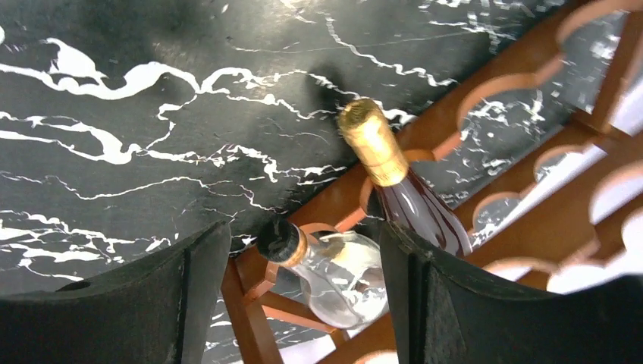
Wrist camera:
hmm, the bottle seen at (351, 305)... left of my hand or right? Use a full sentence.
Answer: To bring the tool in line with the bottle seen at (351, 305), nudge it right.
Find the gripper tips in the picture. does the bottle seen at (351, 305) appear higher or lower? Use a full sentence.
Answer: In the picture, the bottle seen at (351, 305) appears lower than the gripper tips.
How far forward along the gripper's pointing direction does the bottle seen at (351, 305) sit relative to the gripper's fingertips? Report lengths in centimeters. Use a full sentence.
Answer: The along-axis distance from the fingertips to the bottle seen at (351, 305) works out to 2.5 centimeters.
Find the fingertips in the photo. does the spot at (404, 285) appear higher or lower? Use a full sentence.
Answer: The spot at (404, 285) is lower in the photo.
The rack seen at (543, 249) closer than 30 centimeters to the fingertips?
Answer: Yes
